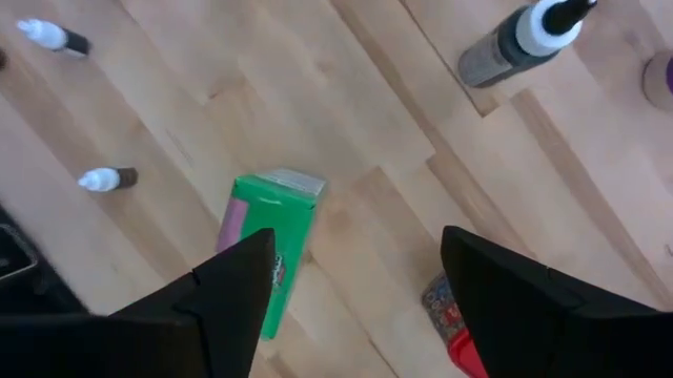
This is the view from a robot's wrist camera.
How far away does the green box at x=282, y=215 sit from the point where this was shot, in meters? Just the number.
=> 0.155
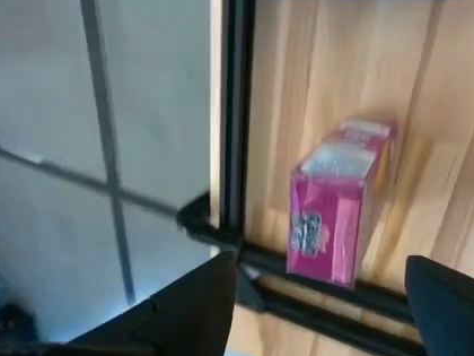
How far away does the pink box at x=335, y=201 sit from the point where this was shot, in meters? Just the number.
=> 0.190
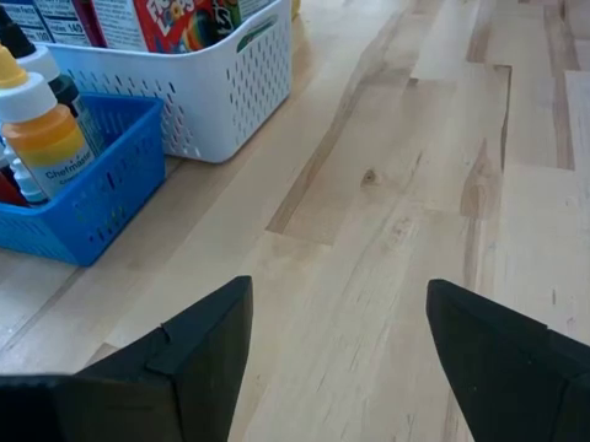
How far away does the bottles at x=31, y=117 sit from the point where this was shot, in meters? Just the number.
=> 0.197
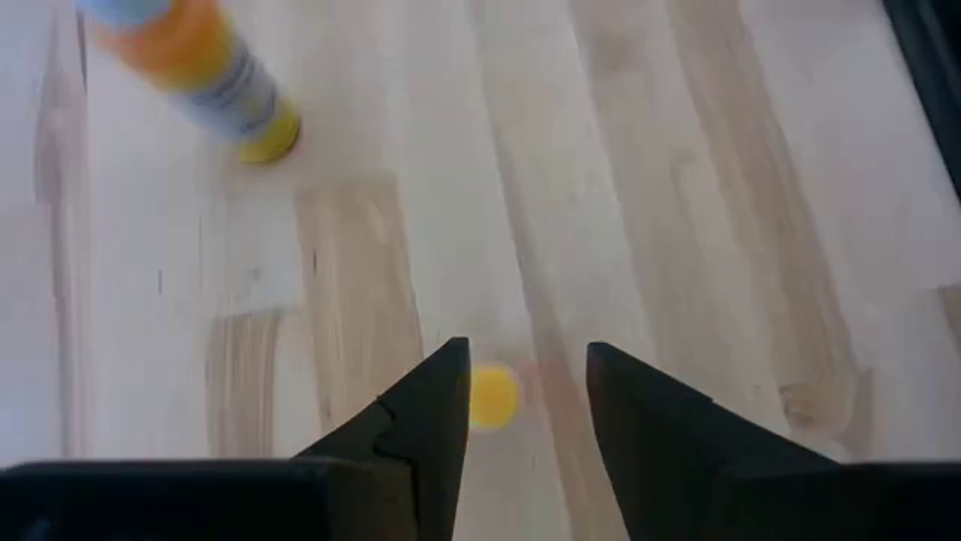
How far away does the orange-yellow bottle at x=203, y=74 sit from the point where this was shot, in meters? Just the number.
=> 0.150
